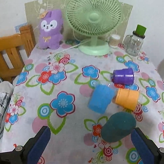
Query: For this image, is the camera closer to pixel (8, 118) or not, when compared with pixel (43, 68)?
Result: yep
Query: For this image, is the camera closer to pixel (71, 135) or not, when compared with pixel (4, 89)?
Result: yep
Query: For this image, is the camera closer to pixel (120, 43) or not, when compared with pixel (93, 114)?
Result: nope
